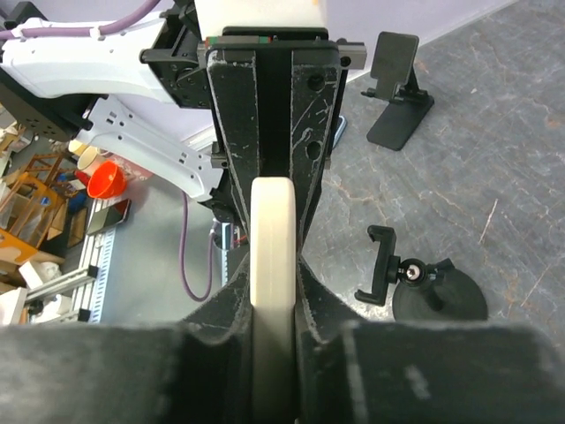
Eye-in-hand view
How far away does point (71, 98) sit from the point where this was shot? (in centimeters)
40.1

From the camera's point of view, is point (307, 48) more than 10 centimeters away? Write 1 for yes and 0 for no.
1

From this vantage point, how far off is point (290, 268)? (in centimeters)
9.4

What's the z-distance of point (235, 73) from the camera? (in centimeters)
15.0

